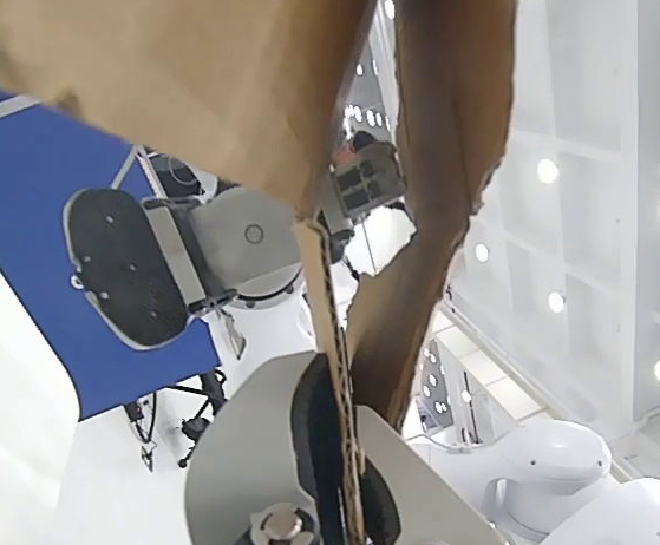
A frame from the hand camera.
Query: Judging from the image, how far is the spot at 31,156 from the spot at 32,268?
A: 14.1 centimeters
B: 9.5 centimeters
C: 6.4 centimeters
D: 20.9 centimeters
Result: D
Query: Kindly provide the distance between the spot at 50,258 and the spot at 193,237.
A: 177.8 centimeters
B: 102.9 centimeters
Result: B
Query: Is it the spot at 63,432 or the spot at 31,156 that's closer to the camera?
A: the spot at 63,432
B: the spot at 31,156
Result: A
Query: Out of the spot at 249,473 and the spot at 193,237, which is closer in?
A: the spot at 249,473
B: the spot at 193,237
Result: A
Query: Under 300 centimeters from the camera, the spot at 32,268?
A: Yes
B: No
Result: A
